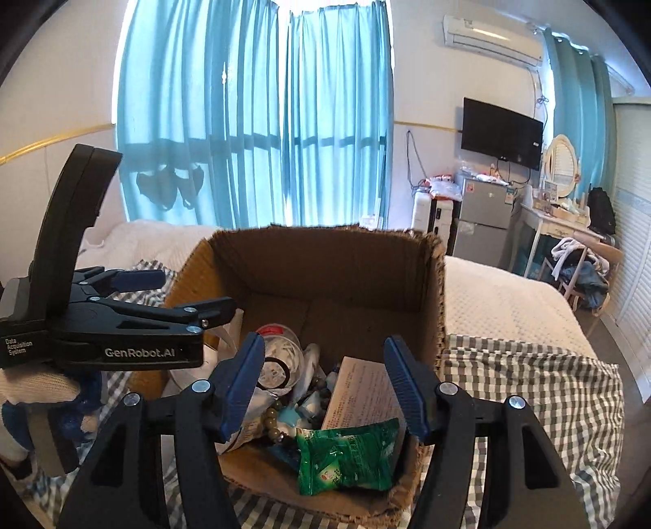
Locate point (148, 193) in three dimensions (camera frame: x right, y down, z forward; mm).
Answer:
(-797, -356, 878)

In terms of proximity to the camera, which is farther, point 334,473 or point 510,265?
point 510,265

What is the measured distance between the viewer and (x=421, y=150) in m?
1.648

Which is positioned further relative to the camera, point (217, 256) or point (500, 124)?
point (500, 124)

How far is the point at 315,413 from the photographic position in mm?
201

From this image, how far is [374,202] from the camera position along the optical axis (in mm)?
2043

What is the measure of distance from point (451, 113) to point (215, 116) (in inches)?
63.62

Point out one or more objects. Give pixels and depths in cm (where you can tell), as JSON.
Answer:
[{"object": "printed booklet", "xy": [362, 391], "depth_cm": 19.0}, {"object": "dressing table", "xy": [566, 224]}, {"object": "bead bracelet", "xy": [272, 417]}, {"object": "small fridge", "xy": [484, 220], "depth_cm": 138.7}, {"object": "box", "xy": [326, 265], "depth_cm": 27.3}, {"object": "grey checked cloth", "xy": [529, 391]}]

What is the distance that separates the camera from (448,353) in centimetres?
27.2

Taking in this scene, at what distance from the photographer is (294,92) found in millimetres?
1714

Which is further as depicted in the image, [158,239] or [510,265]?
[510,265]

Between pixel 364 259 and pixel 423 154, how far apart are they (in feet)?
5.935

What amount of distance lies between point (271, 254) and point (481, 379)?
291 mm

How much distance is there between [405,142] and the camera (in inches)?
65.39

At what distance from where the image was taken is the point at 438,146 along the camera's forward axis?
5.184ft

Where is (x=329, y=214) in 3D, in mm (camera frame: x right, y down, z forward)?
(35, -530, 2215)

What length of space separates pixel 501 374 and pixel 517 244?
73.92 inches

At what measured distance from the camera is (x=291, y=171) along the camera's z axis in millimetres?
2071
